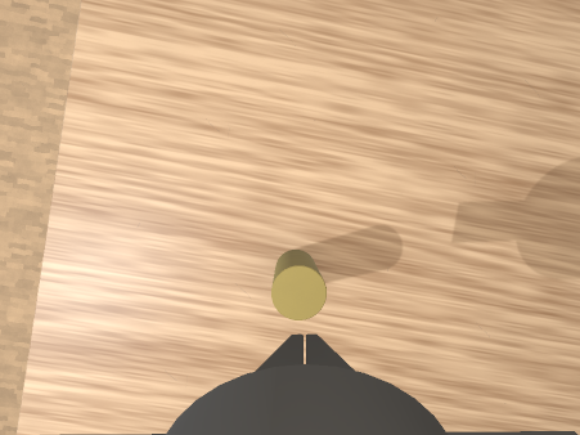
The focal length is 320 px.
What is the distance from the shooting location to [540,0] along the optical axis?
25.1cm

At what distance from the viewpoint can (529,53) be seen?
25.2 cm

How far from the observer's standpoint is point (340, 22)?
250 mm

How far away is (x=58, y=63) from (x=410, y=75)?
49.71 inches

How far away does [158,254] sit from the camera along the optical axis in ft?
0.832

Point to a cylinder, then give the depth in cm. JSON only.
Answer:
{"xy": [297, 286], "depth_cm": 18.3}

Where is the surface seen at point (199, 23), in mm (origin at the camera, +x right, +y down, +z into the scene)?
(-68, -146, 249)

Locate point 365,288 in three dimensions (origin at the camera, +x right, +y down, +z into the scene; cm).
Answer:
(6.1, 5.8, 25.6)

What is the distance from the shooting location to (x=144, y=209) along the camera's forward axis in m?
0.253

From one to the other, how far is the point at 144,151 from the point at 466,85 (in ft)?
0.842

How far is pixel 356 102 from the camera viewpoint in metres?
0.252

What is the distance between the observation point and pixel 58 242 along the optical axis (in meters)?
0.253

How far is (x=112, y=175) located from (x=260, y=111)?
0.405ft

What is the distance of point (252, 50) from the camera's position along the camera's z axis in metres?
0.250
